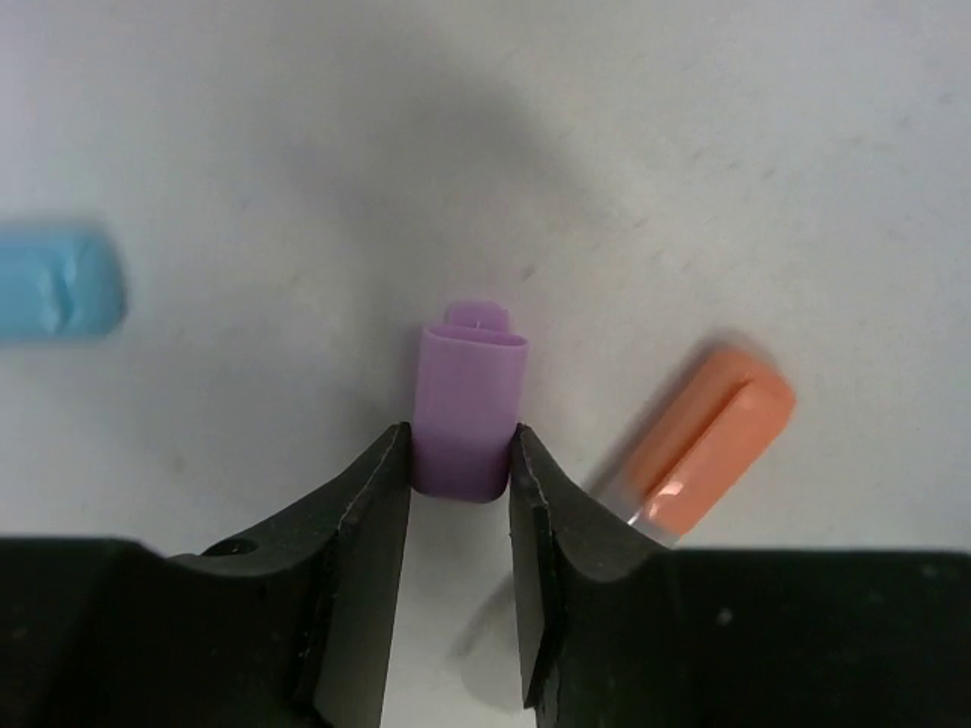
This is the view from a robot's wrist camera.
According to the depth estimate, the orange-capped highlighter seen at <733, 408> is 134 millimeters from the camera.
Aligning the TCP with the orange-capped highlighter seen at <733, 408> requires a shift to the right.
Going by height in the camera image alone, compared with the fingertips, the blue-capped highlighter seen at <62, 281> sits higher.
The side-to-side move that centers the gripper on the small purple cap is 3 millimeters right.
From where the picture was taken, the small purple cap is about 127 millimeters away.
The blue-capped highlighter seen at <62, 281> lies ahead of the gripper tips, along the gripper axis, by 8 millimeters.
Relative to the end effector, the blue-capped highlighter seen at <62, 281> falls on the left.
